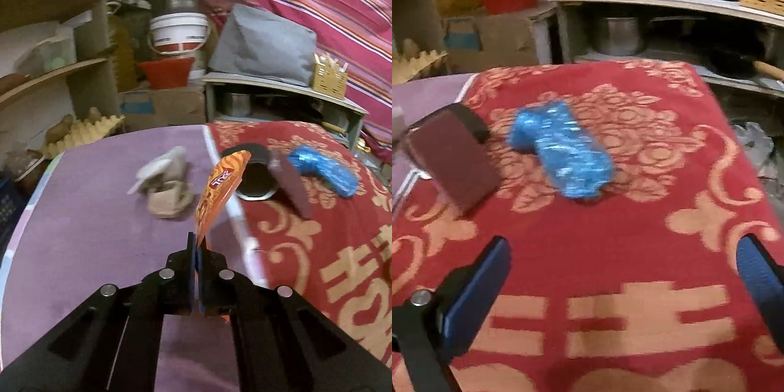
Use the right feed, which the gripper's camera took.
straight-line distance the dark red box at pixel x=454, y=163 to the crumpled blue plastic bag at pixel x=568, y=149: 10 centimeters
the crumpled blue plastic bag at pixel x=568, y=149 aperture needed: 5 centimeters
